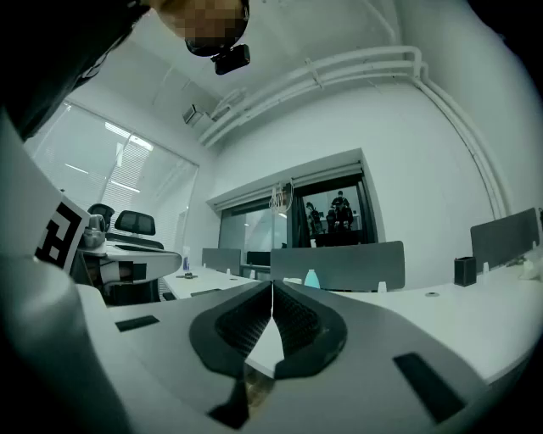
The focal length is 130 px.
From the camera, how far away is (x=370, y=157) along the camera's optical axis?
0.805 metres

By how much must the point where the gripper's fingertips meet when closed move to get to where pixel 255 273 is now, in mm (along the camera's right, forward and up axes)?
(-261, 1817, -829)

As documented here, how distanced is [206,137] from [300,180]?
5.961 ft

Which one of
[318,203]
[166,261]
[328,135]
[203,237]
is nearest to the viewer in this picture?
[166,261]

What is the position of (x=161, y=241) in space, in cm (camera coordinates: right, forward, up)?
(-146.3, 136.4, -30.9)

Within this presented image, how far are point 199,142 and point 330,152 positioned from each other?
85.89 inches

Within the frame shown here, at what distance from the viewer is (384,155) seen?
2.435 ft

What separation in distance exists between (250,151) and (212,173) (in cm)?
90.6

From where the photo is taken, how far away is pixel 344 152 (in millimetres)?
933

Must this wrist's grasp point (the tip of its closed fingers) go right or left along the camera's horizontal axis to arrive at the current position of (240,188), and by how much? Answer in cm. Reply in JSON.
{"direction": "left", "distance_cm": 40.4}

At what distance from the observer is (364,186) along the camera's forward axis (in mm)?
1009

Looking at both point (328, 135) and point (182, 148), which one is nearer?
point (328, 135)

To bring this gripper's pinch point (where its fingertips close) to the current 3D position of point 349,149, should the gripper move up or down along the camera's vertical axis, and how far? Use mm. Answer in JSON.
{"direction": "up", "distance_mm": 628}

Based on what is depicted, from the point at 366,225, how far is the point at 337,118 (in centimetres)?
112.3

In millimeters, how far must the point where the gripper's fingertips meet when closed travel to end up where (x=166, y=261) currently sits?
118

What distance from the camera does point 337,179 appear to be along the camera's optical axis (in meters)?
1.161

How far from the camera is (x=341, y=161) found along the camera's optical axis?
1046 millimetres

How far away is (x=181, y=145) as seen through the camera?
1656 millimetres

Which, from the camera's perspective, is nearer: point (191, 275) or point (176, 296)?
point (176, 296)

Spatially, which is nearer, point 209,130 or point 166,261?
point 166,261

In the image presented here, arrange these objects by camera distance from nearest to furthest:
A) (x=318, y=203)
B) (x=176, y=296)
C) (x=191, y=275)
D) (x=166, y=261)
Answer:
(x=166, y=261) < (x=176, y=296) < (x=191, y=275) < (x=318, y=203)

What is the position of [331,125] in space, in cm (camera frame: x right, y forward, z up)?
(59.1, 106.5, 92.9)

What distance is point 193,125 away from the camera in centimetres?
178.7

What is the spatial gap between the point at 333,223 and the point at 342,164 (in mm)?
650

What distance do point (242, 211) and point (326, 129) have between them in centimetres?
174.9

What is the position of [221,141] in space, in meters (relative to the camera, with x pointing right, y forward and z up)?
(-1.055, 2.326, 1.592)

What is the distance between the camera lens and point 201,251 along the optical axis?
180.7 centimetres
